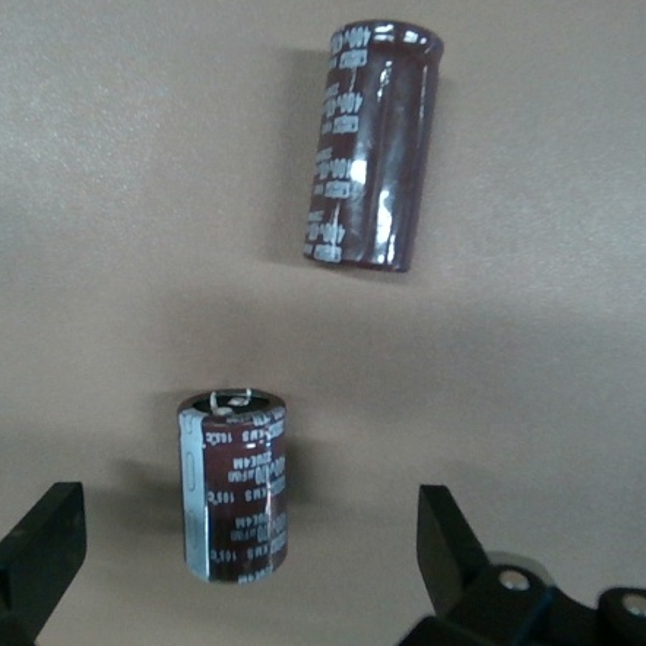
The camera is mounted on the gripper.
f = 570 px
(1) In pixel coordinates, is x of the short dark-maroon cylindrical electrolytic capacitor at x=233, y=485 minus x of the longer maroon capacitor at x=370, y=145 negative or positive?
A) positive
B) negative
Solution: B)
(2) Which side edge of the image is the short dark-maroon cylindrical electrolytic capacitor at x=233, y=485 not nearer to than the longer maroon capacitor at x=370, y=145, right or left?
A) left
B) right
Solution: B)
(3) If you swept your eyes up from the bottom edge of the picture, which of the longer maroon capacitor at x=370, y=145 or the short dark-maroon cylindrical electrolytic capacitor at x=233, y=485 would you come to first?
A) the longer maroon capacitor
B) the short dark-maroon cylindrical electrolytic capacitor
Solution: B)
